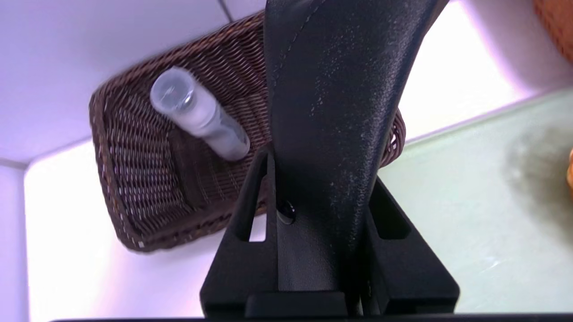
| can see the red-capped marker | no |
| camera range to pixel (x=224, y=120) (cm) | 29.2 |
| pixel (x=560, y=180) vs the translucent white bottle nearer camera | translucent white bottle |
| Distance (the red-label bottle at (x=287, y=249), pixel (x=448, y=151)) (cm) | no red-label bottle visible |
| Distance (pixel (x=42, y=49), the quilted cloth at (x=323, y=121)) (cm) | quilted cloth not visible |
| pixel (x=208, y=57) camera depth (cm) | 32.4 |
